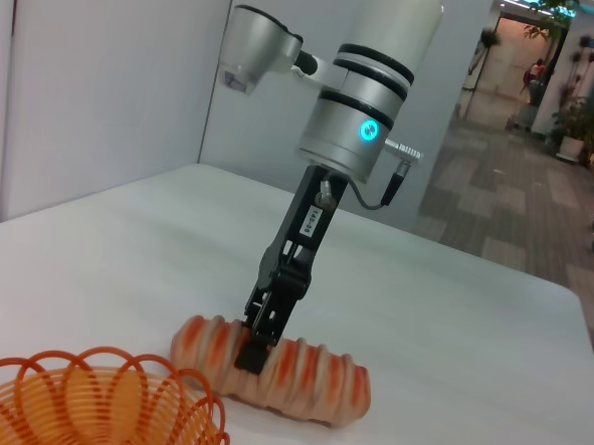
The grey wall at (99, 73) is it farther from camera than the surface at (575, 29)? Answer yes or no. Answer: no
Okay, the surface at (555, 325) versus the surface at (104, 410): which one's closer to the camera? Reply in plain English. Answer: Of the surface at (555, 325) and the surface at (104, 410), nearest the camera position is the surface at (104, 410).
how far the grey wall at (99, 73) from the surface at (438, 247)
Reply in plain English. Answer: From the grey wall at (99, 73) to the surface at (438, 247) it is 47.8 centimetres.
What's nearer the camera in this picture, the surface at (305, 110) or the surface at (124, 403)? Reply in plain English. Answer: Between the surface at (305, 110) and the surface at (124, 403), the one closer to the camera is the surface at (124, 403).
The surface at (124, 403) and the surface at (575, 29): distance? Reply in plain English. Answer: Straight-line distance, the surface at (124, 403) to the surface at (575, 29): 581.9 centimetres.
